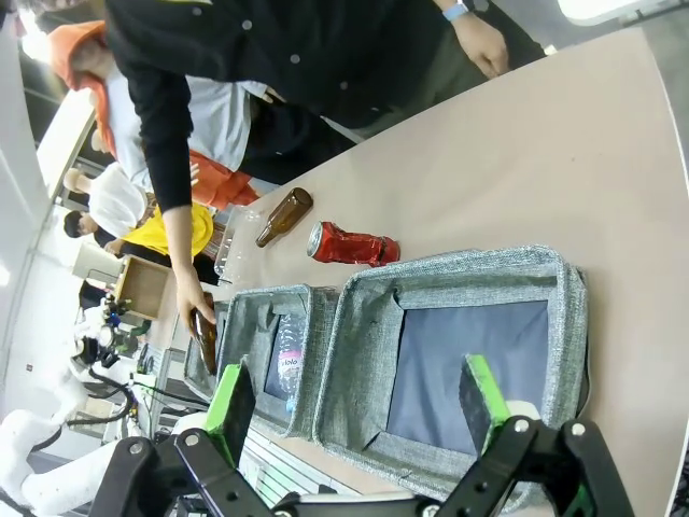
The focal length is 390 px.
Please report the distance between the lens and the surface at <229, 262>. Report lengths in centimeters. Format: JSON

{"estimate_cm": 118.5}

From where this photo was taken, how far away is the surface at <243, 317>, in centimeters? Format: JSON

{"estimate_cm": 75.6}

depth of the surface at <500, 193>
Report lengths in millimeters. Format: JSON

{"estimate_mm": 445}

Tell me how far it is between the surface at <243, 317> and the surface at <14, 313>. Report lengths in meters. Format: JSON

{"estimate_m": 4.973}

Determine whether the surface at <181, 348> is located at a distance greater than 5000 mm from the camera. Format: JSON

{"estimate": false}

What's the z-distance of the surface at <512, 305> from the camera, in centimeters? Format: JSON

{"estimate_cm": 37.3}

